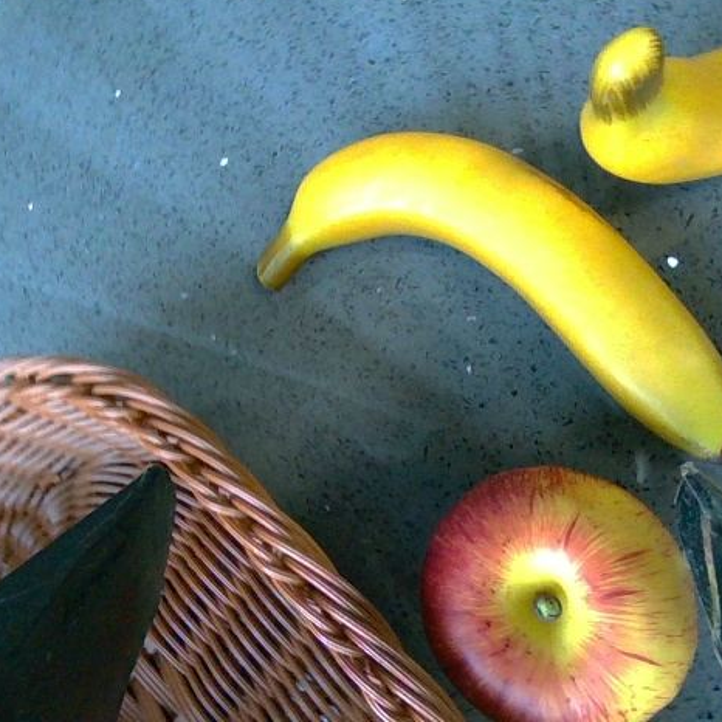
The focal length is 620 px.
Relative to the camera, is the apple at (558, 597) closer or farther than the wicker basket at (11, 451)?
=> closer
In comparison with the apple at (558, 597), is the wicker basket at (11, 451) positioned left or right in the photo?
=> left
The apple at (558, 597) won't move. To reach it, does the wicker basket at (11, 451) go up or down in the image?
=> down
